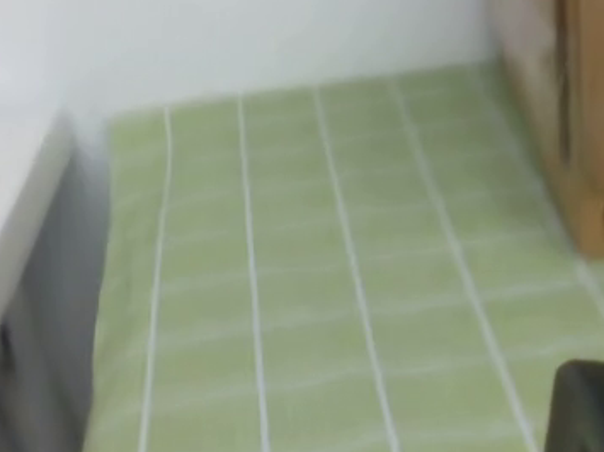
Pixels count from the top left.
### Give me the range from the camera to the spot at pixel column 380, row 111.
~623 millimeters

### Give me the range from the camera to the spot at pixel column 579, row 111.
~425 millimeters

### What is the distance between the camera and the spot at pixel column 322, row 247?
~508 millimeters

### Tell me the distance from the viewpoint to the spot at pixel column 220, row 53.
~648 millimeters

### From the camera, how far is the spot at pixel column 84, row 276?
~720 millimeters

